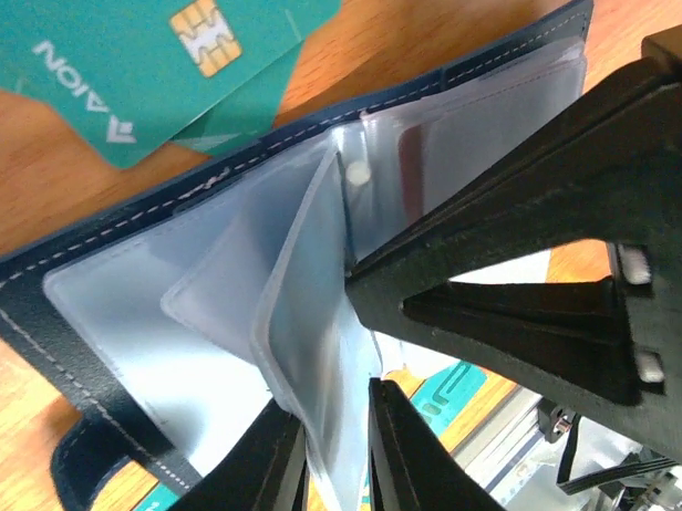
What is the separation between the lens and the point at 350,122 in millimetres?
96

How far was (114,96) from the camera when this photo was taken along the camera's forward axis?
7.0 centimetres

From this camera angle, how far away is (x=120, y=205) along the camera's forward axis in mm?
78

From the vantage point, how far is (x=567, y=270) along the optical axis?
0.720 ft

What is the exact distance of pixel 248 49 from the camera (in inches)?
3.07

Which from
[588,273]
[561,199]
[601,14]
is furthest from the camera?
[588,273]

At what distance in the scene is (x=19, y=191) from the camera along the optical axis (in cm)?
7.0

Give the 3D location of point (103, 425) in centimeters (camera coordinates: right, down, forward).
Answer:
(-5.4, 3.8, 9.7)

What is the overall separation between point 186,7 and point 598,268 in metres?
0.25

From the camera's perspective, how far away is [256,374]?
0.374 feet

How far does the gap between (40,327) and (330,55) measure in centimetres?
7.8

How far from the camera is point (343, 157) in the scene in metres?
0.10

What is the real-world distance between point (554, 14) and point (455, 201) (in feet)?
0.21

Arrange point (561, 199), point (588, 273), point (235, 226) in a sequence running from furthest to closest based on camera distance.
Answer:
point (588, 273), point (235, 226), point (561, 199)

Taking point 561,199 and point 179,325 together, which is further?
point 179,325

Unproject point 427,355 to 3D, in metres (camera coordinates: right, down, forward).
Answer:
(0.030, 0.035, 0.151)

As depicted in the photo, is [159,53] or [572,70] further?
[572,70]

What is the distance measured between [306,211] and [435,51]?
55 mm

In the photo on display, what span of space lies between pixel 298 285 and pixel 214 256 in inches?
0.80

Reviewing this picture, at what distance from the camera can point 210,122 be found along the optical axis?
0.08 m

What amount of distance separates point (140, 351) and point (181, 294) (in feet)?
0.05

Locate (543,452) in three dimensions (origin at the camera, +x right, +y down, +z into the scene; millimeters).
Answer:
(165, 161, 354)

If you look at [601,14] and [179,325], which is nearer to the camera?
[179,325]
